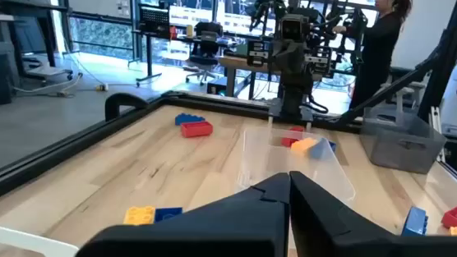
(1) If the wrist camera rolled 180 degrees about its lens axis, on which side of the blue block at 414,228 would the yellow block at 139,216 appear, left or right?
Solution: Right.
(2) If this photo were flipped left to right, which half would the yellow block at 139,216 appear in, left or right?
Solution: Right.
